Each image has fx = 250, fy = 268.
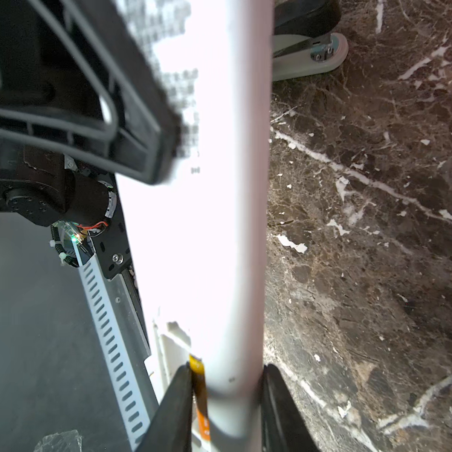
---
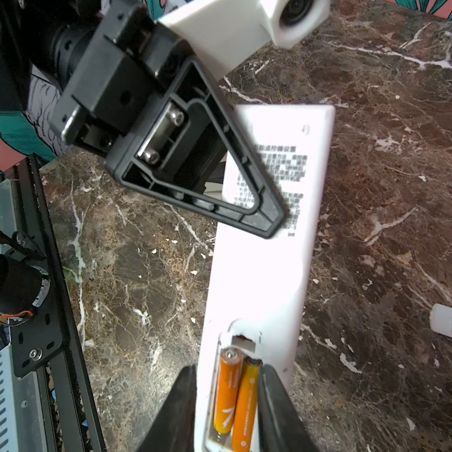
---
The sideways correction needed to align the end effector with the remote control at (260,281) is 0.019 metres to the right.
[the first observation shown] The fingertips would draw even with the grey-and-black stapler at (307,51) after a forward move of 0.255 metres.
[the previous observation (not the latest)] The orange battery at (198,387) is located 0.013 metres from the end effector's fingertips.
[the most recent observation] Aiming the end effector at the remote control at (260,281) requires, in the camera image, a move up.
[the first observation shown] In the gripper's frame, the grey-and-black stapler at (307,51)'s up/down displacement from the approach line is 0.128 metres up.
